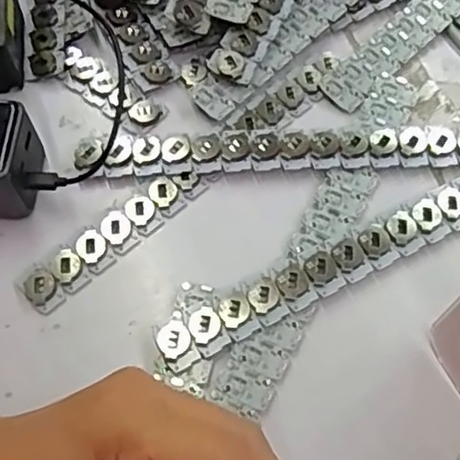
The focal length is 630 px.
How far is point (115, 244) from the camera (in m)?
0.367
